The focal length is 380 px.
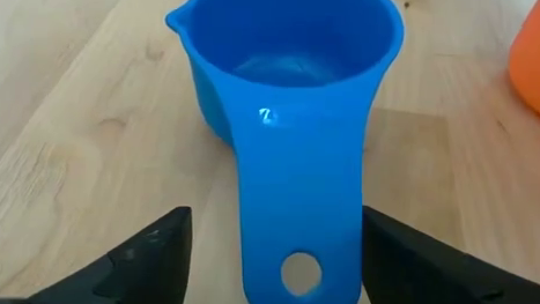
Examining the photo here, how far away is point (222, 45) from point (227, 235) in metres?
0.083

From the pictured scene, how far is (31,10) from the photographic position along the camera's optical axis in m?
0.226

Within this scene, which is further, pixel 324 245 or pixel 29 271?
pixel 29 271

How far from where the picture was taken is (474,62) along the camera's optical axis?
0.207 metres

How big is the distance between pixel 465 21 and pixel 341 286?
198 millimetres

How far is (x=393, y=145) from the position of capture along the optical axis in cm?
16.9

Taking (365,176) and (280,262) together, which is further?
(365,176)

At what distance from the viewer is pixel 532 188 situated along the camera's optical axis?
0.158 meters

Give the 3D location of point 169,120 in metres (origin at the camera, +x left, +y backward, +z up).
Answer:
(0.047, -0.172, 0.015)

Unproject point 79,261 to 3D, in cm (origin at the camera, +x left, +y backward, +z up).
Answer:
(6.9, -12.8, -4.0)

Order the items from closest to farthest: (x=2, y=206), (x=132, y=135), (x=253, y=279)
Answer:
(x=253, y=279), (x=2, y=206), (x=132, y=135)

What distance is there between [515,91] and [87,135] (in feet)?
0.675

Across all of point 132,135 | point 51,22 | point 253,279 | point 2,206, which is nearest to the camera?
point 253,279

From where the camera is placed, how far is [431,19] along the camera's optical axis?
232 millimetres

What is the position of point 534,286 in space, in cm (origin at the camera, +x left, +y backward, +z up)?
(-4.5, -6.6, -2.3)

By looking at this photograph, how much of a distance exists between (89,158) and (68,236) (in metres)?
0.037

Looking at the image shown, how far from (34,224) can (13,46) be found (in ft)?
0.411

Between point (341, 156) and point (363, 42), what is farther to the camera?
point (363, 42)

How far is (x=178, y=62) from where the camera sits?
199 millimetres

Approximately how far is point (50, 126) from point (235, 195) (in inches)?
3.77

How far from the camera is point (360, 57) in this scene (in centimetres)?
17.0

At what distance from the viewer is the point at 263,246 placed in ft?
0.326

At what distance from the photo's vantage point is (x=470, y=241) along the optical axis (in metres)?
0.142
